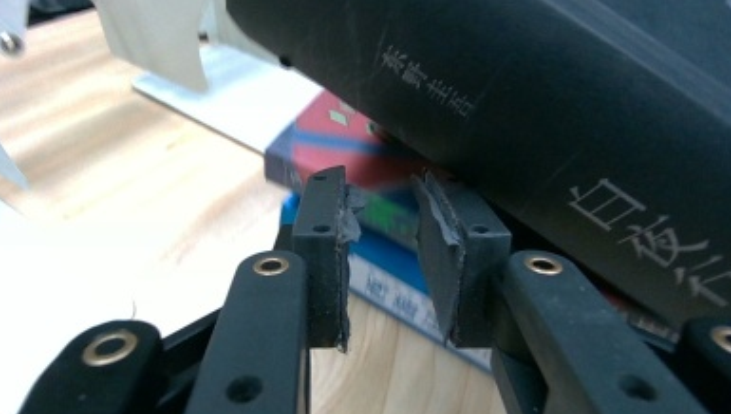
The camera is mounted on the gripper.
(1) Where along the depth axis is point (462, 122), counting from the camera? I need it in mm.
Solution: Somewhere near 84 mm.
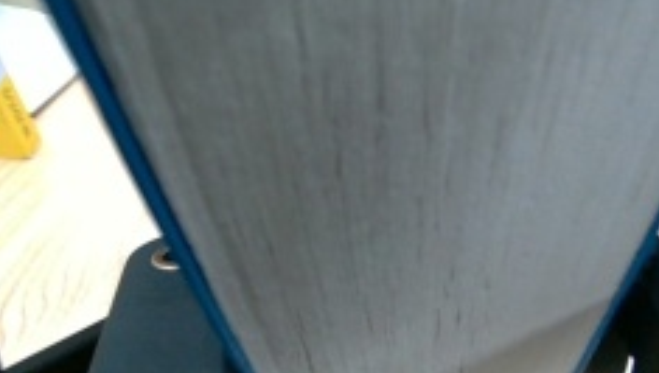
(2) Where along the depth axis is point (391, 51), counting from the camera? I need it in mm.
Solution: Somewhere near 44 mm.
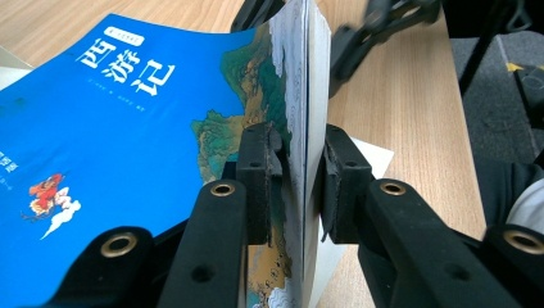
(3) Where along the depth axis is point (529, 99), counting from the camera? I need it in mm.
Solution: Somewhere near 1056 mm.
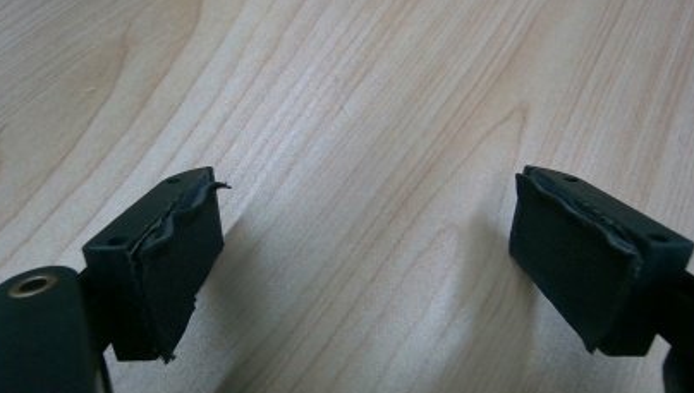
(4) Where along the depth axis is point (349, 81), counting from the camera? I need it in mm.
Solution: Somewhere near 125 mm.
